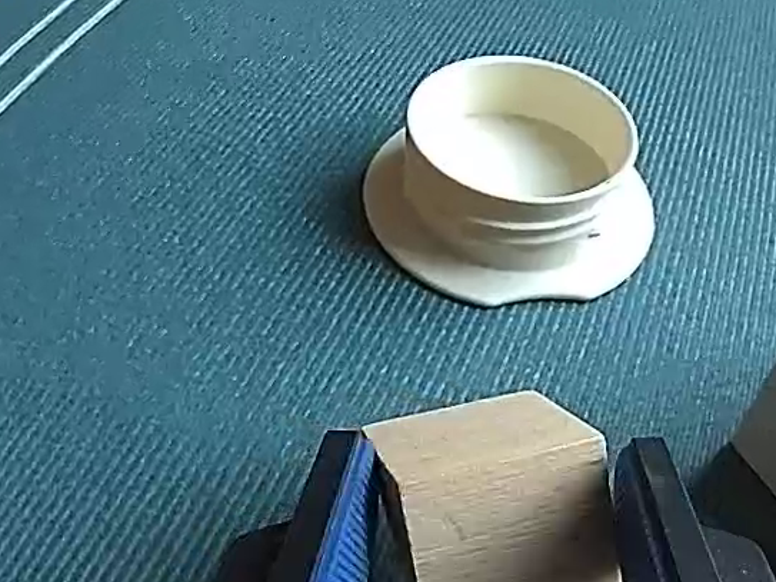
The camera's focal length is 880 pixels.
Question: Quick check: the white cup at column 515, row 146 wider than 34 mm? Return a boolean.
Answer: true

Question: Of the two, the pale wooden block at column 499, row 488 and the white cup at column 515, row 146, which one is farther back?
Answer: the white cup

